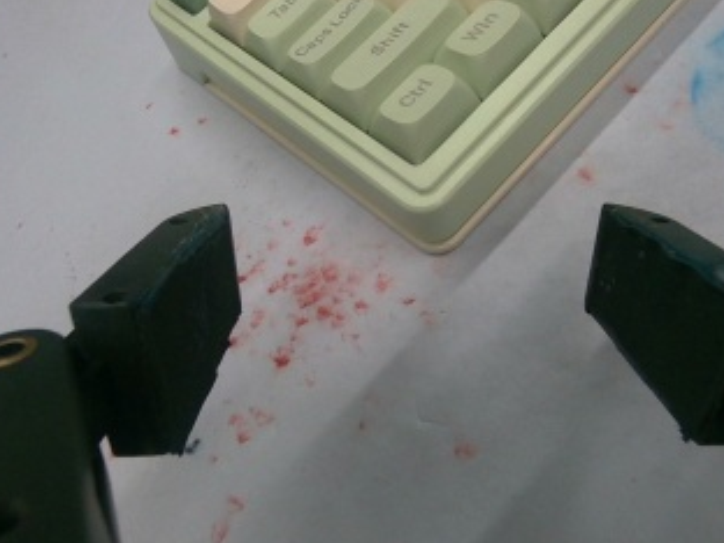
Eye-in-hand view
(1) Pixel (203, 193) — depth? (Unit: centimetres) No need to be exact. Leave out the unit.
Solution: 17
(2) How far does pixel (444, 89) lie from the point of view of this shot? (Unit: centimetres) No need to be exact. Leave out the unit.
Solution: 12
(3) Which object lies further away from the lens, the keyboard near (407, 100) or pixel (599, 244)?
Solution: keyboard near (407, 100)
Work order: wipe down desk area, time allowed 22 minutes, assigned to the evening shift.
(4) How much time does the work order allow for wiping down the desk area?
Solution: 22 minutes
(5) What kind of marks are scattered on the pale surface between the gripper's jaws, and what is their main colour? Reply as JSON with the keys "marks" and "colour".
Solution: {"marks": "small smudges and specks", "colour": "red"}
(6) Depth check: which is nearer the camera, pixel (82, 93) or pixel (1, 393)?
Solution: pixel (1, 393)
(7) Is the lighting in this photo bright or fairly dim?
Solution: Fairly dim
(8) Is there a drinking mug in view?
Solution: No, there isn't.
